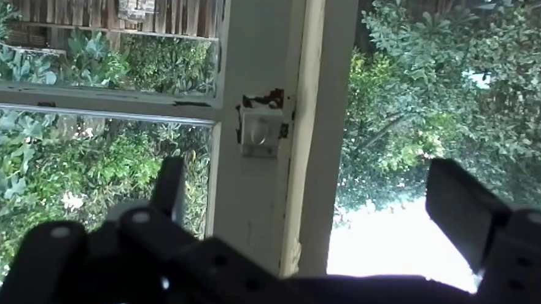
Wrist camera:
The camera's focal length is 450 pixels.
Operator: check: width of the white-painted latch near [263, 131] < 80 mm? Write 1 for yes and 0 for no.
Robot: 1
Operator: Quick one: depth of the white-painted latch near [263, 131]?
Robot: I'd say 0.327 m.
